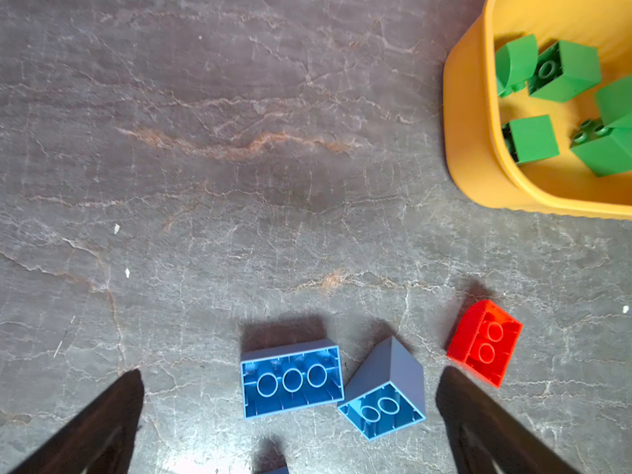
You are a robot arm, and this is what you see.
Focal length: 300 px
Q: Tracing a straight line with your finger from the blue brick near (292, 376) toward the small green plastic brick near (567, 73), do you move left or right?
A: right
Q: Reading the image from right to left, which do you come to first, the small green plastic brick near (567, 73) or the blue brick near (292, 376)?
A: the small green plastic brick
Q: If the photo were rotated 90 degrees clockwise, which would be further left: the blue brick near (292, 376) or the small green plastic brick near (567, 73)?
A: the blue brick
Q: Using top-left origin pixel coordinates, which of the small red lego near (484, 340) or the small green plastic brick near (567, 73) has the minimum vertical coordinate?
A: the small green plastic brick
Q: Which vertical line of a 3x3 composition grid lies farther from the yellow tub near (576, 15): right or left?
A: left
